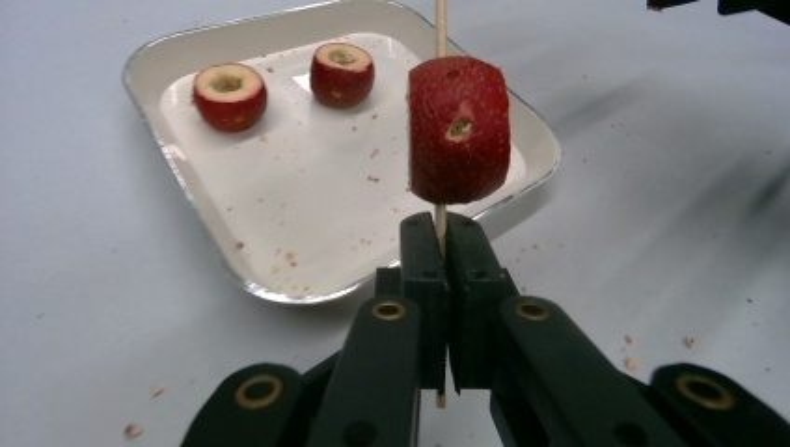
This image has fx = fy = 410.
* **nearer to lens (the white tray / the cored red fruit at x=459, y=105):** cored red fruit
* **the cored red fruit at x=459, y=105 end-to-end length (inches):** 1
